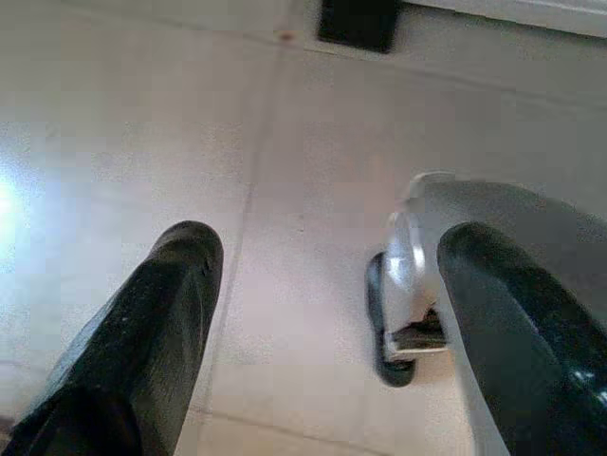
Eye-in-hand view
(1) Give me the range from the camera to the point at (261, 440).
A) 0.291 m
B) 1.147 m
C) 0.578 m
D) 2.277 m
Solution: C) 0.578 m
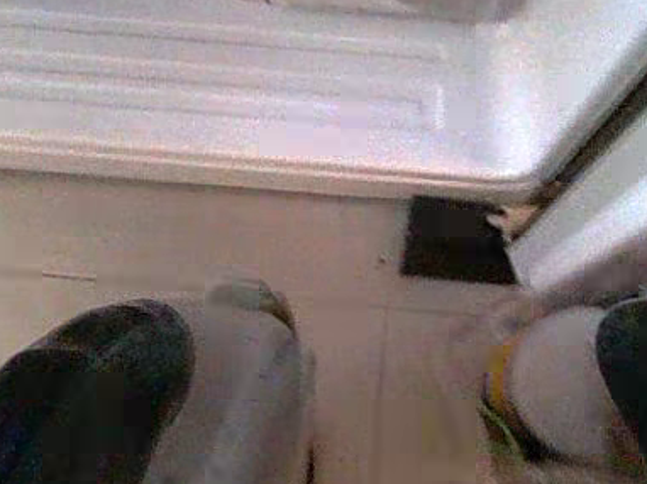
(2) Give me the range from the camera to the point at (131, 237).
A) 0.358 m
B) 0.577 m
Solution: B) 0.577 m
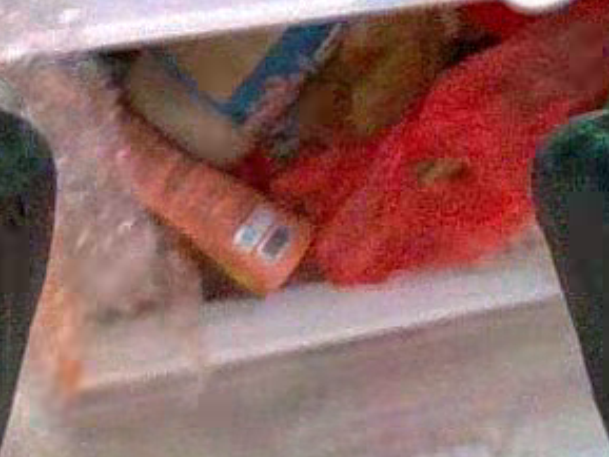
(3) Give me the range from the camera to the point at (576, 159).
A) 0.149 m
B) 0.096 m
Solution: B) 0.096 m
